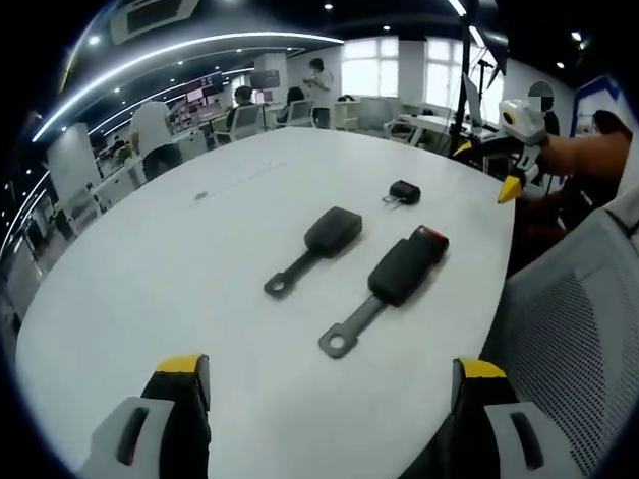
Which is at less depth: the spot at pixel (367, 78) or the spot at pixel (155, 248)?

the spot at pixel (155, 248)

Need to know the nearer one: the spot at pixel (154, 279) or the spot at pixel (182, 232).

the spot at pixel (154, 279)

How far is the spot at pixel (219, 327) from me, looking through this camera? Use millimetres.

roughly 186 mm

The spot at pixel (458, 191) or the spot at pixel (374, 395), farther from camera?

the spot at pixel (458, 191)

